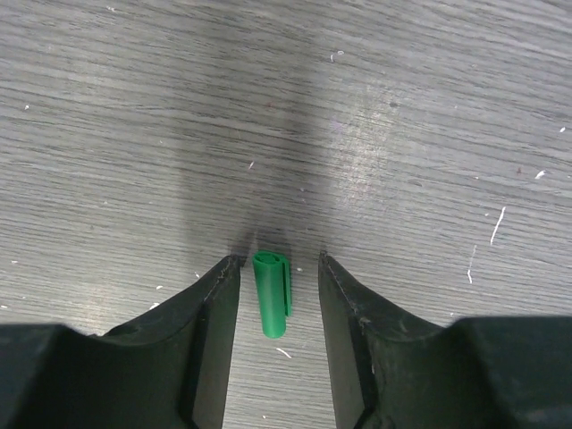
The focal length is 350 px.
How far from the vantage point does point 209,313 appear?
0.292 feet

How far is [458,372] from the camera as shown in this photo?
36 millimetres

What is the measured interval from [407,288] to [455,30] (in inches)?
4.08

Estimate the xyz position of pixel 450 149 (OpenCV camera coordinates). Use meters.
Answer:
(0.063, -0.026, 0.131)

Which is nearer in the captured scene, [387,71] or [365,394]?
[365,394]

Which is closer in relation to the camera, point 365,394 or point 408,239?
point 365,394

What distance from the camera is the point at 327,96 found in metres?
0.122

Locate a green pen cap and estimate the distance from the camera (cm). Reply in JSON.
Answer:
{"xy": [270, 293], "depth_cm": 14.8}

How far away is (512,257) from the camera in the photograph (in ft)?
0.504

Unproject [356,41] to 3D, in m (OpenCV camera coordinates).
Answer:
(0.024, -0.058, 0.114)

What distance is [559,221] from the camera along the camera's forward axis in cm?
14.6

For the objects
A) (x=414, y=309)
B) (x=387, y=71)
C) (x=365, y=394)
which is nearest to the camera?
(x=365, y=394)

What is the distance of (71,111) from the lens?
0.121 m

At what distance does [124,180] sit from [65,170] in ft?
0.071

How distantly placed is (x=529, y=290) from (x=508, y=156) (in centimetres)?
7.0

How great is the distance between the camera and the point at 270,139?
12.8 centimetres

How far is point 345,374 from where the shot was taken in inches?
3.32

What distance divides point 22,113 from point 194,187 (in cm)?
6.3
